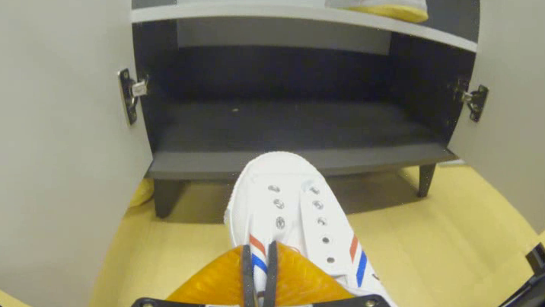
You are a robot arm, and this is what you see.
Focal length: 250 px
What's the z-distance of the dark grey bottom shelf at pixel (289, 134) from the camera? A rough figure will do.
It's about 14 inches away.

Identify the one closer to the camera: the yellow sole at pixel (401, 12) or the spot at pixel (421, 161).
The yellow sole at pixel (401, 12).

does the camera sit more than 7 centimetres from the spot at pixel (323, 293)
Yes

